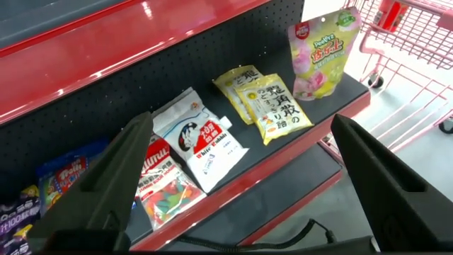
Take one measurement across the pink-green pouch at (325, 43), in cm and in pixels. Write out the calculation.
Physical size ≈ 20.0 cm
Edge pixels: (323, 15), (330, 94)
Size in the image = √((330 − 323)² + (94 − 15)²) = 79 px
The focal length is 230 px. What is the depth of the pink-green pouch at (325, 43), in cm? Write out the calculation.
Depth = focal length × physical size / size in the image = 230 × 20.0 / 79 = 58.2 cm
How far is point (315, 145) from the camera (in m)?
0.975
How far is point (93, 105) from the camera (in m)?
0.530
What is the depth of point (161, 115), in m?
0.564
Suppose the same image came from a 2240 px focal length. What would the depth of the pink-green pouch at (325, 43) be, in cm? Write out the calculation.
Depth = focal length × physical size / size in the image = 2240 × 20.0 / 79 = 567.1 cm
